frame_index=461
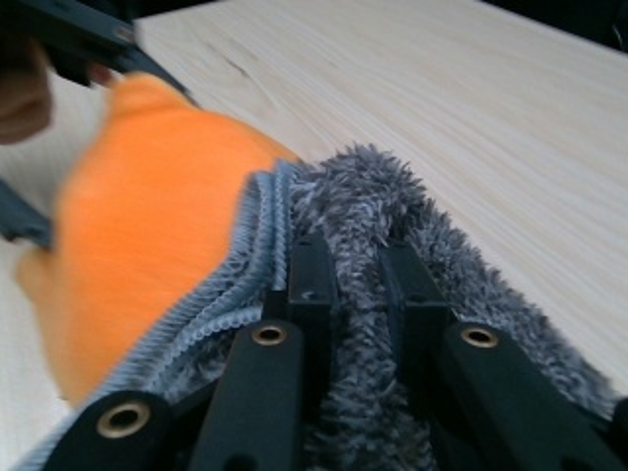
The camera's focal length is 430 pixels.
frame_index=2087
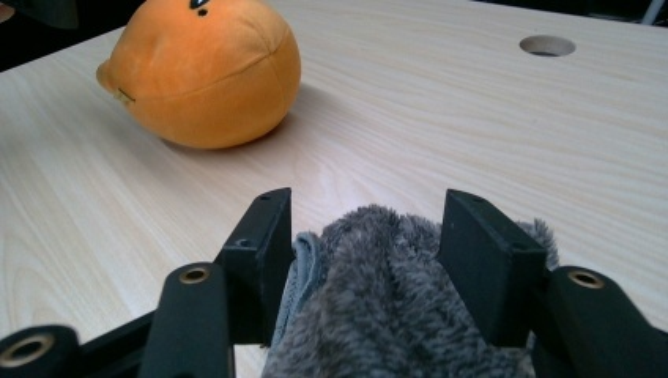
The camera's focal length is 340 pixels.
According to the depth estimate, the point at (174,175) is 26.5cm from the camera.
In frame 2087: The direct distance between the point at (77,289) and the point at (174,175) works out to 9.9cm.
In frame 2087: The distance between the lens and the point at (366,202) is 22.1cm.
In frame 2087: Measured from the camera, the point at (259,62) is 22.1cm away.
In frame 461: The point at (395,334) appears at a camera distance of 7.8cm.
